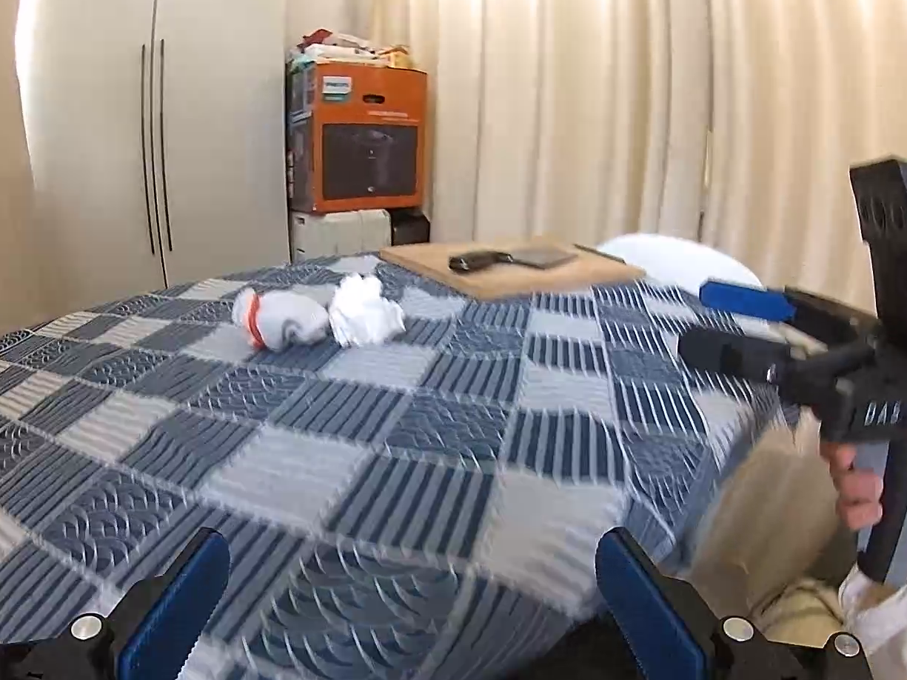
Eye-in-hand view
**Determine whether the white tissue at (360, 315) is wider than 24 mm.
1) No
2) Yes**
2

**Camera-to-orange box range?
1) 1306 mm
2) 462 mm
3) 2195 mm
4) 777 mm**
1

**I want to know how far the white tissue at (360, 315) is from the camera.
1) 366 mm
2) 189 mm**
1

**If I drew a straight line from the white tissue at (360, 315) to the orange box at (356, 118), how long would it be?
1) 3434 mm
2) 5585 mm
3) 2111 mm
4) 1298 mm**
4

